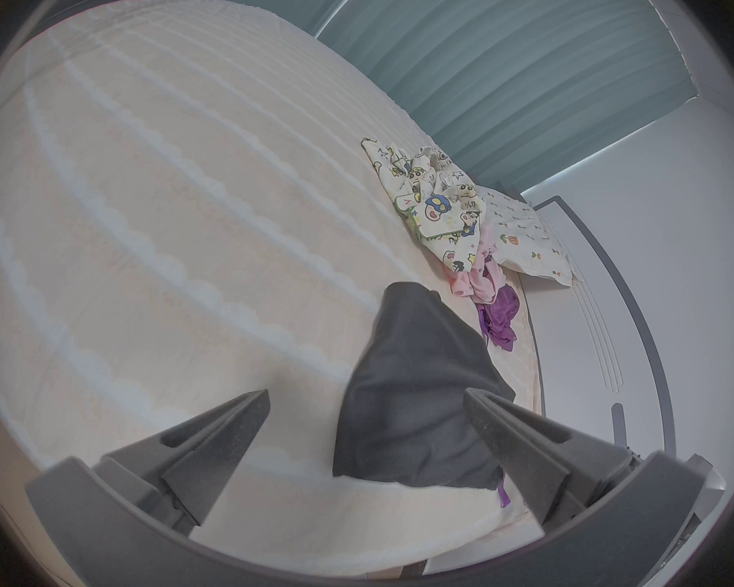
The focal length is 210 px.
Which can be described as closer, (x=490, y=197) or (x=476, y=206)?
(x=476, y=206)

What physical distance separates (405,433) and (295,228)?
8.01 inches

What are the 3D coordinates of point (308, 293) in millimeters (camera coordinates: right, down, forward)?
(-47, 0, 168)

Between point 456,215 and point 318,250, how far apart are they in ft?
0.74

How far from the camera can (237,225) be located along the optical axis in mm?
145

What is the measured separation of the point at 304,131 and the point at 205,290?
259mm

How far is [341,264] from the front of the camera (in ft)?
0.67

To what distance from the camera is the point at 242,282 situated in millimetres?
135

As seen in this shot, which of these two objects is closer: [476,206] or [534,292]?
[476,206]

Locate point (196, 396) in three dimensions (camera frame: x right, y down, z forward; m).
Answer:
(-0.095, 0.058, 0.091)

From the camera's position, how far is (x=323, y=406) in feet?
0.46

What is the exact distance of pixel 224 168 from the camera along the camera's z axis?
0.488ft

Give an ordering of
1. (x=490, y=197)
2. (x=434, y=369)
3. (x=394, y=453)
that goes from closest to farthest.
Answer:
(x=394, y=453)
(x=434, y=369)
(x=490, y=197)

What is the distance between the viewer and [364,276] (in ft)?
0.72

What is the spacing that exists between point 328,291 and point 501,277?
420mm

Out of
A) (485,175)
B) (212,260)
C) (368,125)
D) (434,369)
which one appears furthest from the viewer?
(485,175)

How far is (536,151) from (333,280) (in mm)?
1766

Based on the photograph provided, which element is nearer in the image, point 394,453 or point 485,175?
point 394,453

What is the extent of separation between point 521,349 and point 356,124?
786 millimetres

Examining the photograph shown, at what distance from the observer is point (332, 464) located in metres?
0.12

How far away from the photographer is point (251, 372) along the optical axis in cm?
11.8

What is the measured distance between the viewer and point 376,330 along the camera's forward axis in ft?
0.62

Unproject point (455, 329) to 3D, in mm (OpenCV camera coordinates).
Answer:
(105, 43, 239)
